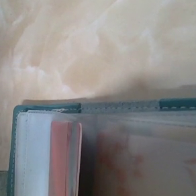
The distance from the camera to the spot at pixel <151, 5> comes out to 103 millimetres.
The camera sees the spot at pixel <59, 170> at a depth of 122 millimetres.
The card at <74, 162> is at a depth of 105 millimetres.
The camera is separated from the spot at pixel <158, 105> by 97 millimetres.
The spot at pixel <24, 110> has a depth from the camera of 155 millimetres.
Straight-line distance, the spot at pixel <59, 170> to the spot at pixel <151, 5>: 80 millimetres.
Along the camera's viewing axis, the spot at pixel <166, 147> is 92 millimetres out.
In this image, the depth of the spot at pixel <125, 125> is roughly 105 millimetres.
